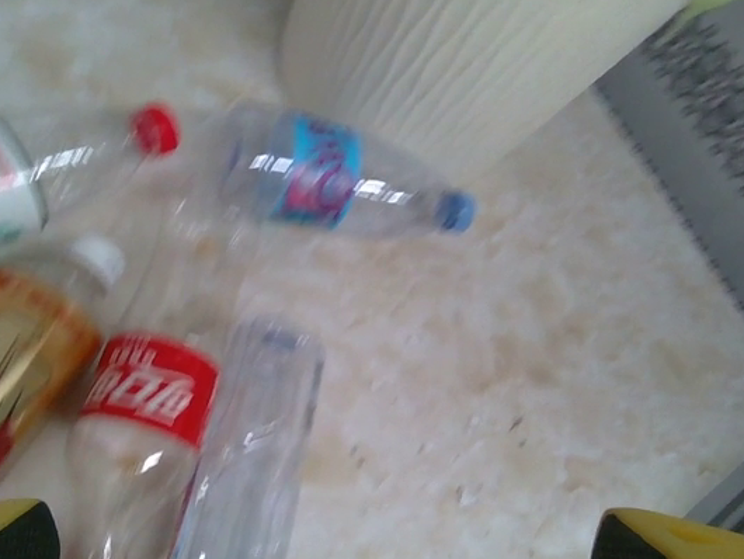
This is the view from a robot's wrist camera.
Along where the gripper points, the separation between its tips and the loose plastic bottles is 6.0in.
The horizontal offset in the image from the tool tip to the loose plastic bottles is 1.6in to the left.
